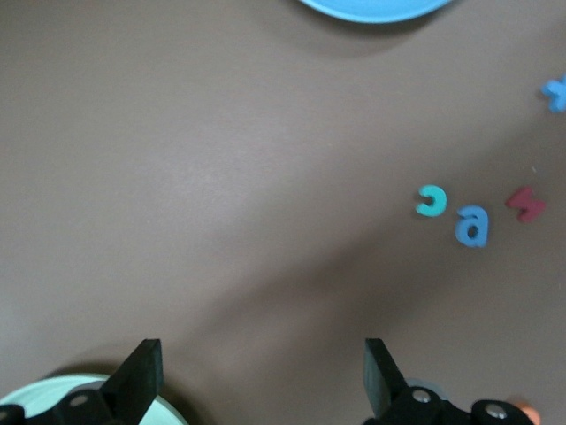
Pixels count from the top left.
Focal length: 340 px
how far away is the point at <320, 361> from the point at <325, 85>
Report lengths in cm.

about 23.0 centimetres

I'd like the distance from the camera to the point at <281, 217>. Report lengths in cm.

about 28.2 centimetres

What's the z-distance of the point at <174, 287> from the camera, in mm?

about 284 millimetres

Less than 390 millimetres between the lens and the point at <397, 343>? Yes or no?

yes

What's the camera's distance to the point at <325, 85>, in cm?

about 27.4 centimetres

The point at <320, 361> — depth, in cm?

about 29.3 centimetres

